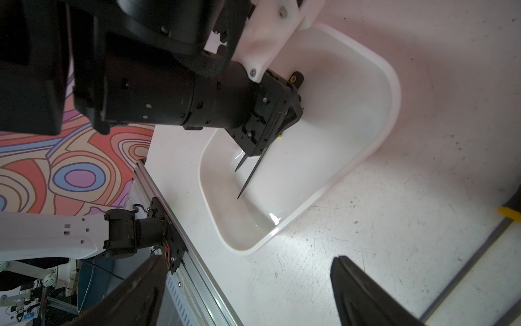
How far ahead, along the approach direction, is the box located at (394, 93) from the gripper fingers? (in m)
around 0.081 m
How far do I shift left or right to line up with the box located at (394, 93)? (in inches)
4.1 in to the right
